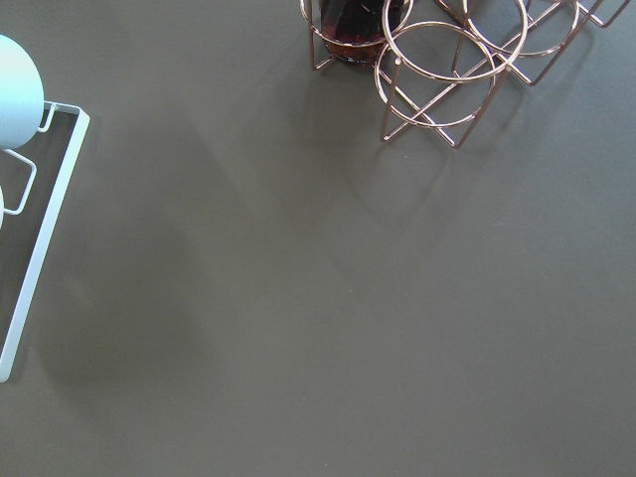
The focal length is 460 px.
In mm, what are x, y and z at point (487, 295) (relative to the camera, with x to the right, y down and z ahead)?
(130, 42, 357)

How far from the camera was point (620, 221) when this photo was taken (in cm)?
36.6

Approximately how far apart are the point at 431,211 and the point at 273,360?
0.563 feet

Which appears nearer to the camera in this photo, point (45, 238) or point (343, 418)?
point (343, 418)

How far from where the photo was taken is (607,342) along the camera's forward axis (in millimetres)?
345

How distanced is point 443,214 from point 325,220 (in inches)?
3.76

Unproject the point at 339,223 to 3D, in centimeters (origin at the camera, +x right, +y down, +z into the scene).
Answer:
(1.7, -1.5, 37.5)

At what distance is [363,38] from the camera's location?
360 mm

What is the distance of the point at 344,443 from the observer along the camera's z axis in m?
0.336

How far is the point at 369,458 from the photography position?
0.333m

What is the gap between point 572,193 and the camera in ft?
1.225

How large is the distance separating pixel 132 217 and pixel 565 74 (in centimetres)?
38.9

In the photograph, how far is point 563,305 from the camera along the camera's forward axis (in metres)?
0.353

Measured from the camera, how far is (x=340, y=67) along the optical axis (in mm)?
408

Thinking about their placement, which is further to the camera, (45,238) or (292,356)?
(45,238)

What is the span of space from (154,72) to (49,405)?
0.290m

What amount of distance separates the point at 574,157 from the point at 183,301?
339mm

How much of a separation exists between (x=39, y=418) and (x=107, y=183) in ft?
0.627

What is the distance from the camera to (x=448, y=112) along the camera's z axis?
1.294 ft

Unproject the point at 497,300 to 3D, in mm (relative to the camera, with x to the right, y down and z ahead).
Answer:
(138, 46, 355)

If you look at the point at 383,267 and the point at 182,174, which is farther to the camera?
the point at 182,174
